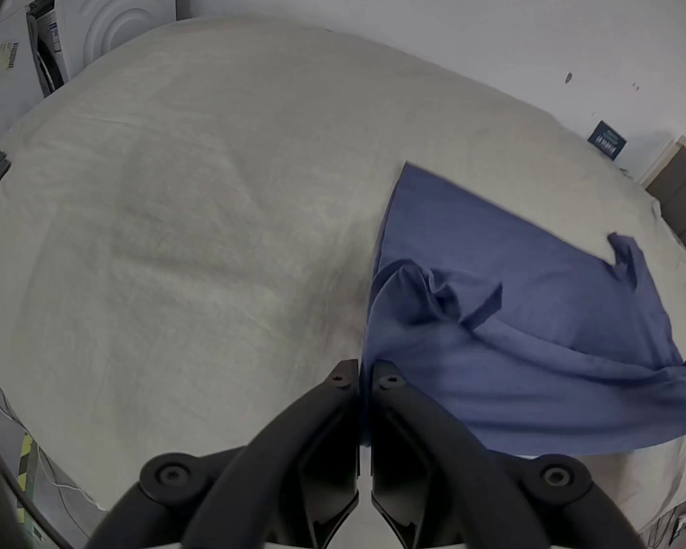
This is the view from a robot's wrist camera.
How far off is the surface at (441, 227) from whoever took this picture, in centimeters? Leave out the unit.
29
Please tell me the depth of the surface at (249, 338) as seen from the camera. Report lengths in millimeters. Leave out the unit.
213
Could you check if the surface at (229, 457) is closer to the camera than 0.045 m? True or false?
False.
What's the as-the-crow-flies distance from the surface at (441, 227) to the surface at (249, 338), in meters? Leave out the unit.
0.23
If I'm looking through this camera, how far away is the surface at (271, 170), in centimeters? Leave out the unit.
30
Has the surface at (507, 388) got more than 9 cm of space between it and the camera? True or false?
True.
